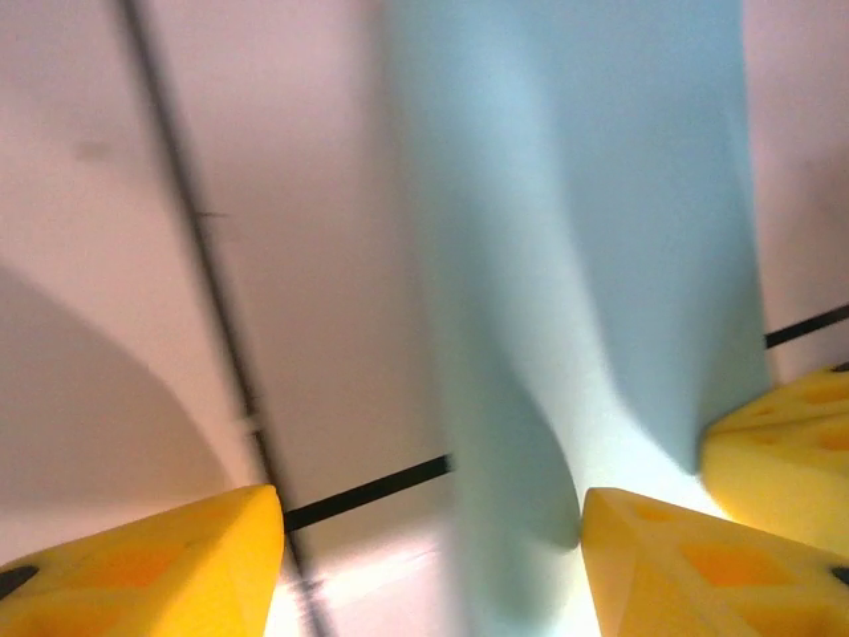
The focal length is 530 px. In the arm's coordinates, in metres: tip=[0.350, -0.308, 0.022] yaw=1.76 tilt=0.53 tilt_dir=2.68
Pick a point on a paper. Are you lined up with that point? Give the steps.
Paper: pixel (584, 239)
Going straight down, the gripper lands at: (407, 487)
Gap right in the image ≈ 0.039 m
Gap up in the image ≈ 0.052 m
Image right, in the arm's axes = (cos(yaw), sin(yaw)) = (cos(1.76), sin(1.76)) = (-0.188, 0.982)
Image up, in the arm's axes = (-sin(yaw), cos(yaw)) = (-0.982, -0.188)
Move = gap right × image right + gap up × image up = 0.039 × (-0.188, 0.982) + 0.052 × (-0.982, -0.188) = (-0.058, 0.029) m
New position = tip + move = (0.350, -0.308) + (-0.058, 0.029) = (0.292, -0.279) m
Length of the move = √((-0.058)² + 0.029²) = 0.065 m
Lined up (within 0.02 m)? 0.065 ≥ 0.02, so no
